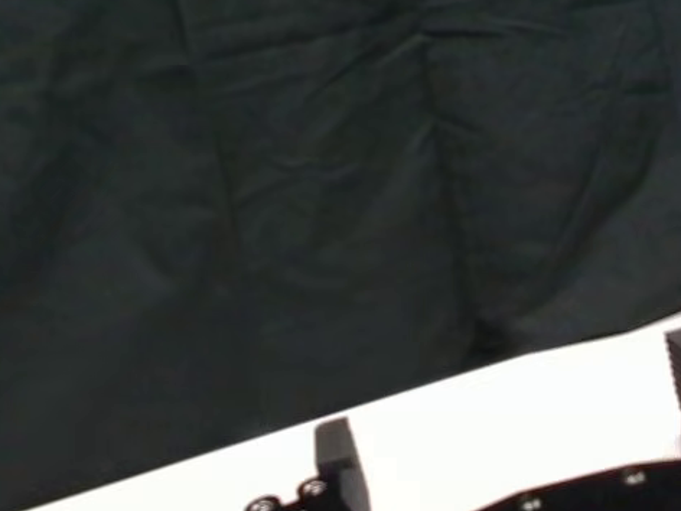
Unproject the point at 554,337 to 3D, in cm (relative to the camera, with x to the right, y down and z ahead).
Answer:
(16.2, 6.2, 66.6)

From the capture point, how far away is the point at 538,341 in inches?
26.26

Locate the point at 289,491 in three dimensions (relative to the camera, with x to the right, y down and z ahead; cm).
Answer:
(-3.0, 13.9, 51.3)

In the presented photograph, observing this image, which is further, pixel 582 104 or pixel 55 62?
pixel 582 104

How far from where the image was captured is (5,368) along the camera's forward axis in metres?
0.548

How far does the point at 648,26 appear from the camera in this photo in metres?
0.642

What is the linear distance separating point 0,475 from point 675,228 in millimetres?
510

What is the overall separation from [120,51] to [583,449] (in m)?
0.358

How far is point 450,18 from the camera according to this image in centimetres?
61.3

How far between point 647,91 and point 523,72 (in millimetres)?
98

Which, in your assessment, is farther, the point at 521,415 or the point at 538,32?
the point at 538,32

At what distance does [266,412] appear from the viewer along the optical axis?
61.3 cm

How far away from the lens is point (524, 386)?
60.1 cm

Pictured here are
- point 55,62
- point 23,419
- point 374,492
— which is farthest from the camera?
point 23,419

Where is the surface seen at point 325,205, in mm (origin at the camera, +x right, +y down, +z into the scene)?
(-10, -34, 597)

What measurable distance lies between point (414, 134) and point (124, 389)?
26.8 centimetres

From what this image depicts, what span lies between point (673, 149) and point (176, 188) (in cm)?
37.0

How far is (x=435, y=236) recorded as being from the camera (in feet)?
2.108

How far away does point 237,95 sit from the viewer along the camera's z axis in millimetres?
558

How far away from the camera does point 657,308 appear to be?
26.40 inches

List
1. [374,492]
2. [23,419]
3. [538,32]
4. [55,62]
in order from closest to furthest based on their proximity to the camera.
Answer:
1. [374,492]
2. [55,62]
3. [23,419]
4. [538,32]

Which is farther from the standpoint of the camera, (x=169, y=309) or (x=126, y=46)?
(x=169, y=309)

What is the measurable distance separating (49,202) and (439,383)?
0.998 ft
